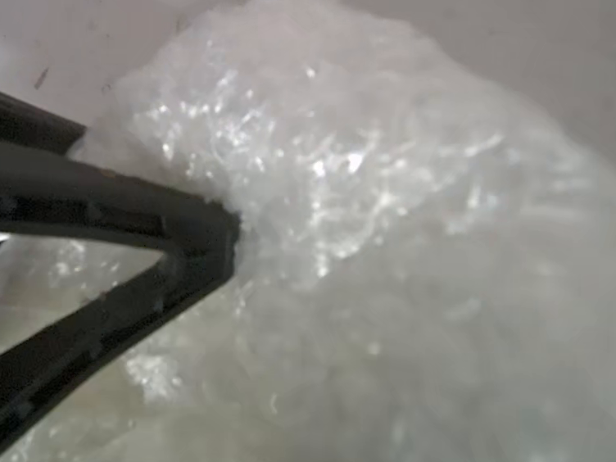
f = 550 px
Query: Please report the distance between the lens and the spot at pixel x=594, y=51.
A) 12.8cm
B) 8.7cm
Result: A
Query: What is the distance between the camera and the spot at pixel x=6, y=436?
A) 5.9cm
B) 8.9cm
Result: B
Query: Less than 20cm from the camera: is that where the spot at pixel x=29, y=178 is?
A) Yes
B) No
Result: A
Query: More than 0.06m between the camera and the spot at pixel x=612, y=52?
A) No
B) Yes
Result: B
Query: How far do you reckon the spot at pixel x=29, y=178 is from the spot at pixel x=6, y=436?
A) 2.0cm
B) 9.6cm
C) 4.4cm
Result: C
